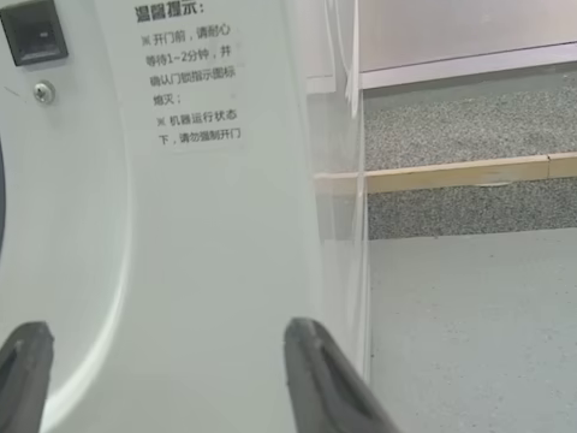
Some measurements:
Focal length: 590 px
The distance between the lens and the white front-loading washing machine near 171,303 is 23.6 centimeters.
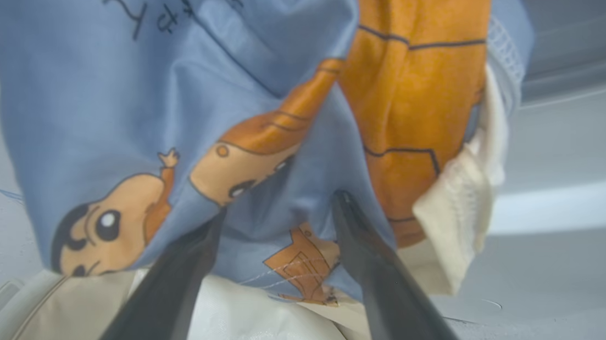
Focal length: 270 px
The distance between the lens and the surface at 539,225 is 13.0 centimeters.
